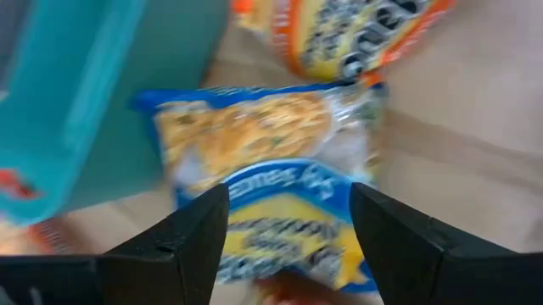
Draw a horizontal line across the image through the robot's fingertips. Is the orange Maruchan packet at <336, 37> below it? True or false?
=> false
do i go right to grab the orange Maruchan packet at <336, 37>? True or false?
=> true
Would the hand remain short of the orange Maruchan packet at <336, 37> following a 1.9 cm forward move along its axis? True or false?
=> true
